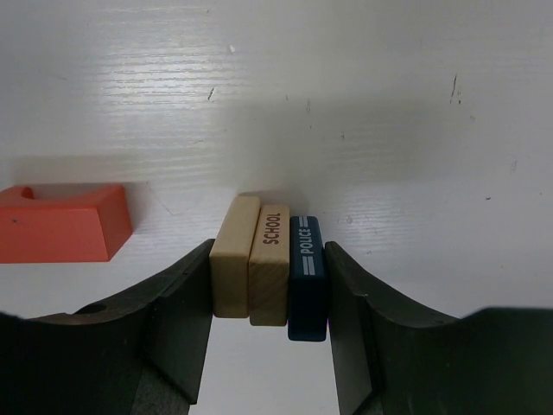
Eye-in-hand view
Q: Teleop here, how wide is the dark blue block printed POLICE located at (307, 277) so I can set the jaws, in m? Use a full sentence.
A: The real-world width of the dark blue block printed POLICE located at (307, 277) is close to 0.014 m.
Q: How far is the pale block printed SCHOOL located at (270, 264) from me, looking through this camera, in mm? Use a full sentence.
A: From the lens, the pale block printed SCHOOL located at (270, 264) is about 121 mm away.
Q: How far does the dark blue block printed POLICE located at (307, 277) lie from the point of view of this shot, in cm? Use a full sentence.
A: Along the camera's viewing axis, the dark blue block printed POLICE located at (307, 277) is 12.1 cm out.
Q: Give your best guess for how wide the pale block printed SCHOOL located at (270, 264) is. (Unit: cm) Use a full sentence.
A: The real width of the pale block printed SCHOOL located at (270, 264) is roughly 1.4 cm.
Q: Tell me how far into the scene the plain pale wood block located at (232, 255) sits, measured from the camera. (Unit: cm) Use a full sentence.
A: The plain pale wood block located at (232, 255) is at a depth of 12.1 cm.
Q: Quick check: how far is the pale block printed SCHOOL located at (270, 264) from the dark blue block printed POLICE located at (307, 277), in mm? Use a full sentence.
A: A string stretched from the pale block printed SCHOOL located at (270, 264) to the dark blue block printed POLICE located at (307, 277) would measure 14 mm.
